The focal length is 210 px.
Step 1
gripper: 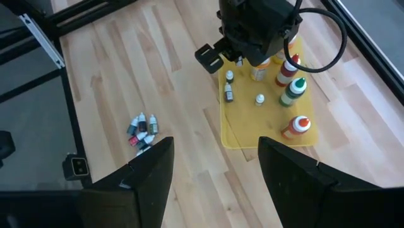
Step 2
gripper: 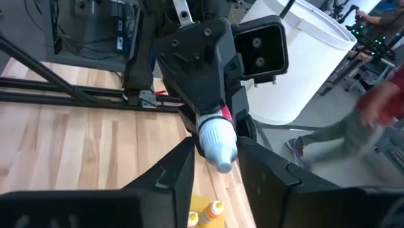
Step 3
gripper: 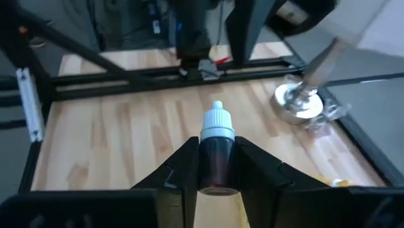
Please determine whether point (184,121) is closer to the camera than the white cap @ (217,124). no
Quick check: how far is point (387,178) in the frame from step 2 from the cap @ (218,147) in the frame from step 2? about 351.2 cm
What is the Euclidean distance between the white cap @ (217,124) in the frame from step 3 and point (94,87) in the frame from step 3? about 52.5 cm
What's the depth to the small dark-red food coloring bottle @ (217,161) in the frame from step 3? about 8.9 cm
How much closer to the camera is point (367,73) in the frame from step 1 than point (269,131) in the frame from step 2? 183.6 cm
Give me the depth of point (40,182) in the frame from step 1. about 139.9 cm
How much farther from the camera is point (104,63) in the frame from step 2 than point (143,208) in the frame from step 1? 166.7 cm
